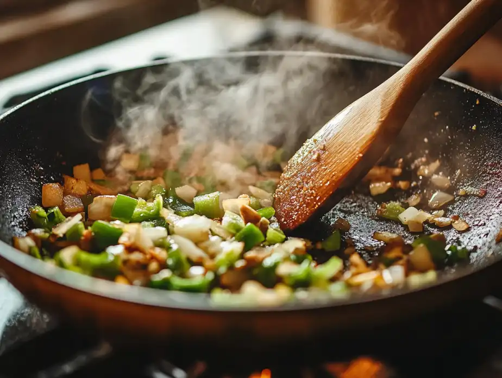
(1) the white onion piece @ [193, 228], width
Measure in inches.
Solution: 0.6 inches
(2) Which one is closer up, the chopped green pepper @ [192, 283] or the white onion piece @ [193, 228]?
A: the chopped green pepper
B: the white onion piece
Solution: A
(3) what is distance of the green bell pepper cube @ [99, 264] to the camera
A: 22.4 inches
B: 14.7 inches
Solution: B
